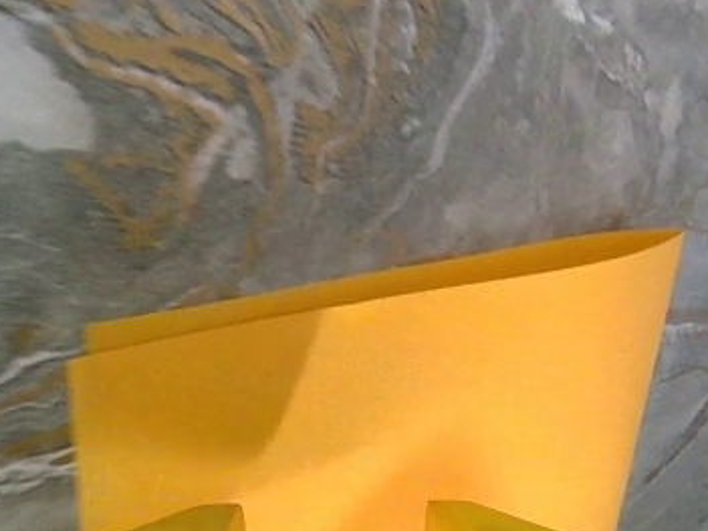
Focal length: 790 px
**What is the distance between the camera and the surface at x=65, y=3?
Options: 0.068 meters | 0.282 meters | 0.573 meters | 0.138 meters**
0.068 meters

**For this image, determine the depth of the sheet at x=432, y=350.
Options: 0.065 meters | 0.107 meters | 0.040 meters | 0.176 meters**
0.107 meters

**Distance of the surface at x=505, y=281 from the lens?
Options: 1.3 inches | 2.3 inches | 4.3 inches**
4.3 inches

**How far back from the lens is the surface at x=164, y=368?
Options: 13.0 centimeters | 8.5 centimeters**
8.5 centimeters

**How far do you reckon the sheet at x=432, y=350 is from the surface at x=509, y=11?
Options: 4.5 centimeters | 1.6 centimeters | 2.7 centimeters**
4.5 centimeters

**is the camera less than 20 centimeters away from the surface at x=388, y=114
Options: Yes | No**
Yes

